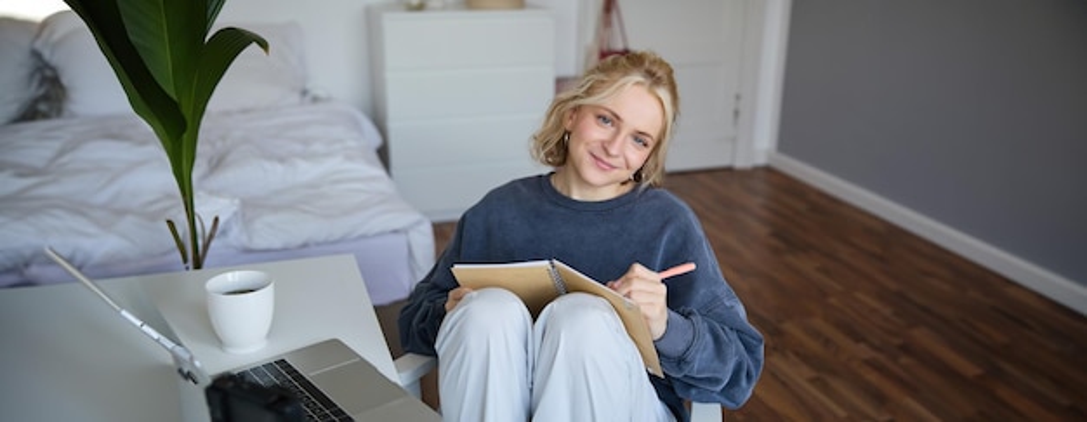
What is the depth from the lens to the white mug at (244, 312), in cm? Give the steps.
Edges: (239, 270), (239, 354)
Real size parallel to the image plane ≈ 11.0 cm
Apparent size = 354 - 270 = 84 px
Focal length ≈ 910 px
Distance = focal length * real size / apparent size = 910 * 11.0 / 84 = 119.2 cm
